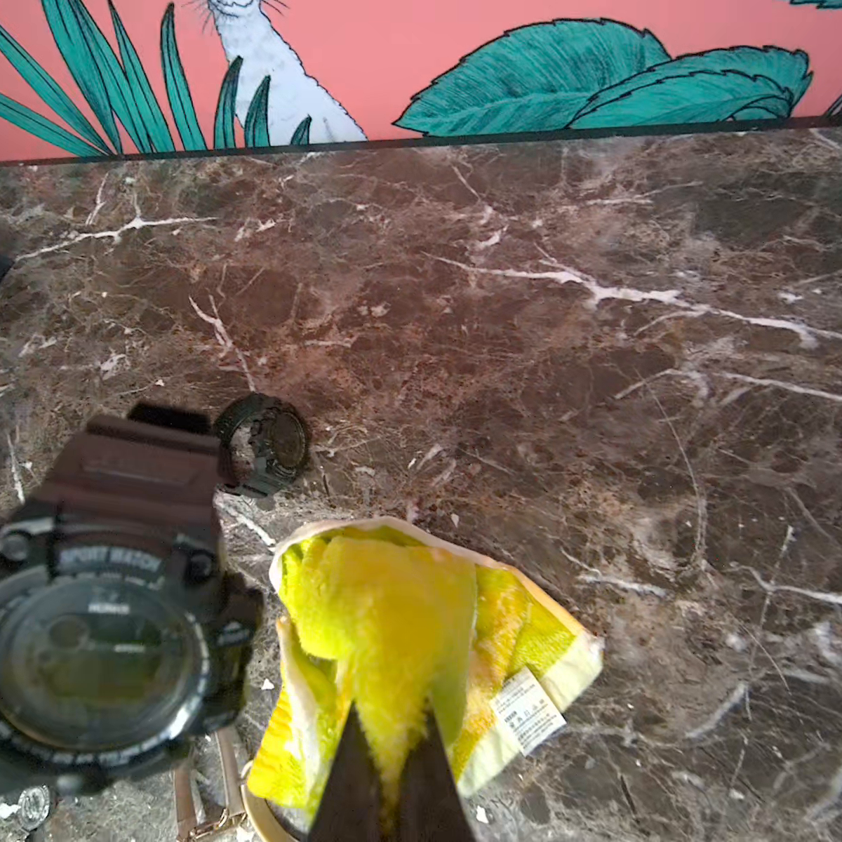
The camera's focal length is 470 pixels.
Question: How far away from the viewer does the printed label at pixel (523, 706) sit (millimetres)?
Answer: 271

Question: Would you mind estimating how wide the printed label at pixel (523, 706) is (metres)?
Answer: 0.03

